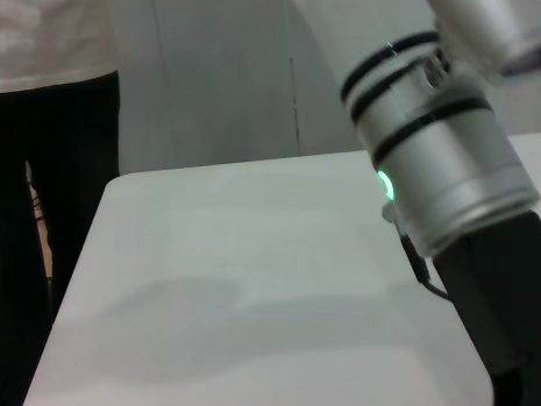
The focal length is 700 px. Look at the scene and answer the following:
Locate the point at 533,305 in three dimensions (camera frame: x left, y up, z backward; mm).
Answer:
(-110, -43, -292)

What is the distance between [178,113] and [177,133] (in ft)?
0.194

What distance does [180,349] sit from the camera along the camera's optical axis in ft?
1.514

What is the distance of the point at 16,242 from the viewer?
4.223 ft

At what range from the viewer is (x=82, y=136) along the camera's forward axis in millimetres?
1281

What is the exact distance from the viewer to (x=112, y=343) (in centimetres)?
47.4

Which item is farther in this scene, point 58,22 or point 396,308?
point 58,22

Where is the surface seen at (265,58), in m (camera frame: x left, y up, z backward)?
(0.013, 0.402, -1.961)

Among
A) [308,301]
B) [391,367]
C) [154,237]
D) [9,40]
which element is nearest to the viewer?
[391,367]

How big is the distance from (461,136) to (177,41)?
1.686 metres

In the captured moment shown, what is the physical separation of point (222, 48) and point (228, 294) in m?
1.509

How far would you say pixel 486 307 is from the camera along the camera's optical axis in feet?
0.964

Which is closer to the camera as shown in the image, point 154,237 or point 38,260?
point 154,237

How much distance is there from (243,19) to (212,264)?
1459mm

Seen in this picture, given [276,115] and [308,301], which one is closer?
[308,301]

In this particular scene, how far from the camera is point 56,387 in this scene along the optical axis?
0.437m

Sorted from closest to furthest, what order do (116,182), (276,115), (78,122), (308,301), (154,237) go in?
1. (308,301)
2. (154,237)
3. (116,182)
4. (78,122)
5. (276,115)

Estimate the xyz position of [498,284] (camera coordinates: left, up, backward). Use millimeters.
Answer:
(-96, -34, -296)

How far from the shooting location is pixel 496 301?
0.293 meters

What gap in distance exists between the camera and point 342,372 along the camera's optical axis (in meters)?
0.428

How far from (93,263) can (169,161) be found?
59.18 inches

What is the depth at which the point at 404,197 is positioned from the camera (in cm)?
32.7

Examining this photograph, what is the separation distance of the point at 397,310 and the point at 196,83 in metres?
1.573
